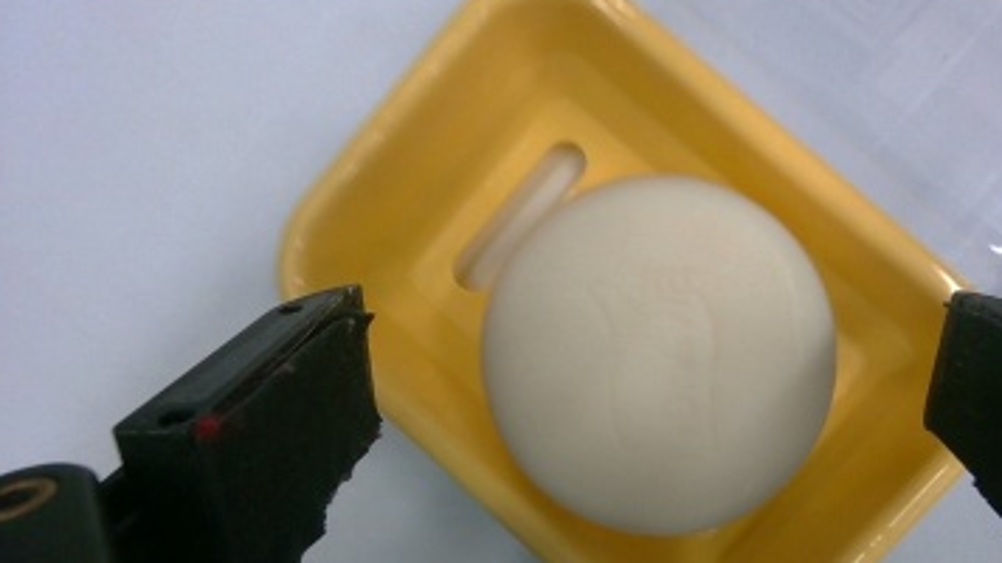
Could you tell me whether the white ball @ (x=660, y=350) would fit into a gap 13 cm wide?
Yes
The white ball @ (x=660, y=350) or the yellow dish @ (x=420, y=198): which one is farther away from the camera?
The yellow dish
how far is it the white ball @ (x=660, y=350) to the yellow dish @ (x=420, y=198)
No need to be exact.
7 cm
